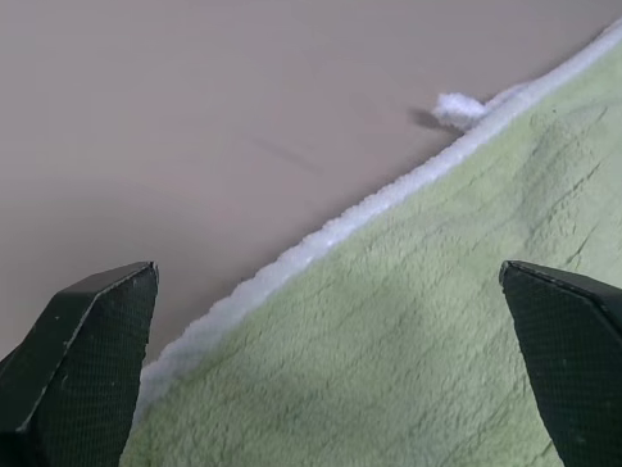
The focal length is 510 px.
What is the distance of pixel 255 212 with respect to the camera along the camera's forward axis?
166 millimetres

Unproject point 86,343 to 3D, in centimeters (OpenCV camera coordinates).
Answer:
(-3.1, 1.5, 6.7)

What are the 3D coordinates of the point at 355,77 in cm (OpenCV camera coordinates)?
(1.8, -6.4, 20.8)

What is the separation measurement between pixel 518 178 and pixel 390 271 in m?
0.065

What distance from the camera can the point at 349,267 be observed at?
0.467ft

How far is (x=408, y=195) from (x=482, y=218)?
2.4 cm

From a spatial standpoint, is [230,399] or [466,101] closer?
[230,399]

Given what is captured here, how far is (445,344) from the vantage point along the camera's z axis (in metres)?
0.133

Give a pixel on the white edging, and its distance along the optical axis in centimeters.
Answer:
(361, 217), 15.5 centimeters

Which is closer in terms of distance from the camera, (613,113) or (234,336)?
(234,336)

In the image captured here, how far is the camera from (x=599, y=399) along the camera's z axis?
0.238ft

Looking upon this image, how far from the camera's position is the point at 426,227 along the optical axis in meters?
0.155

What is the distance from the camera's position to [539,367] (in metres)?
0.092

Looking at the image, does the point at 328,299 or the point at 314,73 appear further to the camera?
the point at 314,73

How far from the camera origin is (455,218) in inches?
6.28

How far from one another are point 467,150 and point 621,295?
10.7 centimetres

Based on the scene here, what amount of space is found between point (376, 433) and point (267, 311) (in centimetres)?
3.9

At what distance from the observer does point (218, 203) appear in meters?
0.165
